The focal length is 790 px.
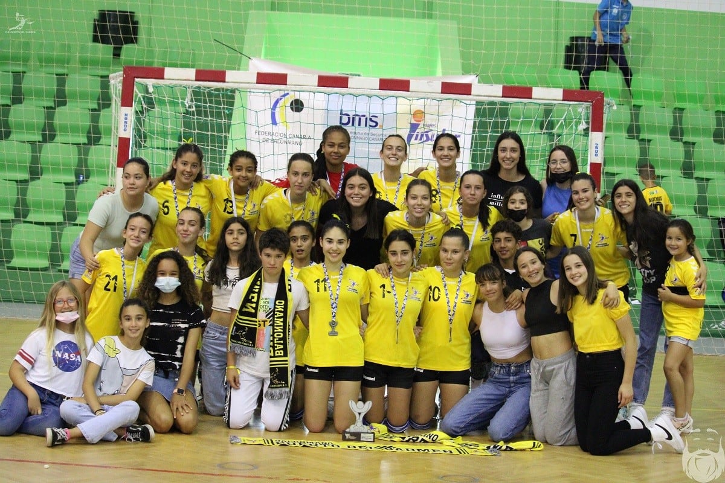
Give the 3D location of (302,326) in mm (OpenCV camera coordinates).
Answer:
(-398, 571, 5273)

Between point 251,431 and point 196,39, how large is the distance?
288 inches

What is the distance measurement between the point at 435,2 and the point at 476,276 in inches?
275

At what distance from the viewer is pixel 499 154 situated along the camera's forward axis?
18.8 feet

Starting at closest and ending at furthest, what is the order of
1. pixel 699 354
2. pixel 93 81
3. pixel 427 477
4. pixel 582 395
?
pixel 427 477 < pixel 582 395 < pixel 699 354 < pixel 93 81

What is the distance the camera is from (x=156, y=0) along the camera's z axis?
11.0 m

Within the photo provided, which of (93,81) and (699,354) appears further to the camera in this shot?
(93,81)

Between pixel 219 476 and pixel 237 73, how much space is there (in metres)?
3.64

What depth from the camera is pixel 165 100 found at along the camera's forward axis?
888cm

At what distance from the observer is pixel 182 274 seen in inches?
199

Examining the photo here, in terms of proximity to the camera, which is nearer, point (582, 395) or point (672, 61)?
point (582, 395)

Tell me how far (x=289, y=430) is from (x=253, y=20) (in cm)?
746

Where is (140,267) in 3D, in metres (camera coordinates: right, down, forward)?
(-1.46, 0.17, 5.19)

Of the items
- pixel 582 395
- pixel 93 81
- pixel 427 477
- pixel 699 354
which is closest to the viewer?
pixel 427 477

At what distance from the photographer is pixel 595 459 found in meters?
4.53

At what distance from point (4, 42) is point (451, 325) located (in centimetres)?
880

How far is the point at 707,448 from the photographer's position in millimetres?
4812

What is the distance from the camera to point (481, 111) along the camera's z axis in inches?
387

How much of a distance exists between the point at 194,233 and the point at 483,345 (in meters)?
2.11

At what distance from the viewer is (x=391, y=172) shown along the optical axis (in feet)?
19.5

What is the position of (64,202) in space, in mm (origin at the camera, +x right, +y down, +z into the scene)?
(-3811, -498, 10086)

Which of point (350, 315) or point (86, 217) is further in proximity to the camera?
point (86, 217)

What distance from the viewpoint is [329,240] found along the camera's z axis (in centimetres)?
503
